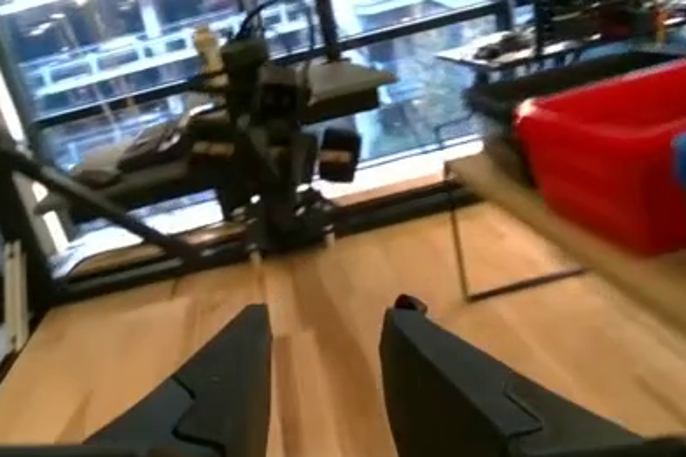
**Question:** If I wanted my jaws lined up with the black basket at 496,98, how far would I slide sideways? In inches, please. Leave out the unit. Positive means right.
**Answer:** 6.8

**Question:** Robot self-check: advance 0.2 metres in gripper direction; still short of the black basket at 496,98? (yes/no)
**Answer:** yes

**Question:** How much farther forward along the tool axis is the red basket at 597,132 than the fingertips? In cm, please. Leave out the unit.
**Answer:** 19.4

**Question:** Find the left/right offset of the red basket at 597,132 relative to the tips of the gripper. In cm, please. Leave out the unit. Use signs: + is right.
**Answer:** 15.5

